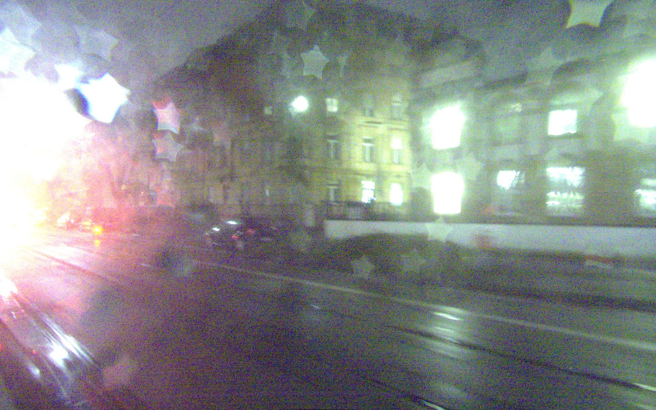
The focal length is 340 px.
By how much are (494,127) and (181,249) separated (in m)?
16.6

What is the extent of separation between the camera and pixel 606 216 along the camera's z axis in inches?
567

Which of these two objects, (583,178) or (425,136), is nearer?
(583,178)

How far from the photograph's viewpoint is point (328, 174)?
28067 mm

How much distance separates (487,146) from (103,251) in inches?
724

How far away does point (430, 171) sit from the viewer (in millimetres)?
19740

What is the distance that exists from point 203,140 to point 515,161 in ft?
98.4

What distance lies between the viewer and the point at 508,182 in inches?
678

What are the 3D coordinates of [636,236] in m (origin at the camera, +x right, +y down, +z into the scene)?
(8.68, 0.88, 9.44)

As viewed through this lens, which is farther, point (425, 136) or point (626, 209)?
point (425, 136)

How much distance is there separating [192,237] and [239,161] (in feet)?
40.0

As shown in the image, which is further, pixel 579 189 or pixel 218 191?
pixel 218 191

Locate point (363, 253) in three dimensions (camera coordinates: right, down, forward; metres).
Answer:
(1.18, 1.42, 10.00)

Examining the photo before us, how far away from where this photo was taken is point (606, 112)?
1453cm

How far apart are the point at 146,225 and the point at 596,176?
109ft

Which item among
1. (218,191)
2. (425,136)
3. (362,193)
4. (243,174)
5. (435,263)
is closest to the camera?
(435,263)

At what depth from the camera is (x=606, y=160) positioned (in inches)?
571

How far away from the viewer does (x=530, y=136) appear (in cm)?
1648

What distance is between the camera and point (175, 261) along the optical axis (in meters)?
10.7

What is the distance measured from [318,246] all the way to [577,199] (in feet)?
41.2

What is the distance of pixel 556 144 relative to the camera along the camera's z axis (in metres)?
15.8

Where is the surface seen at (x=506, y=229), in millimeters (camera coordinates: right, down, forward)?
(6229, 852, 11579)

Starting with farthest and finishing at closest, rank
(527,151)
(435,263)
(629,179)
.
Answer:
(527,151)
(629,179)
(435,263)
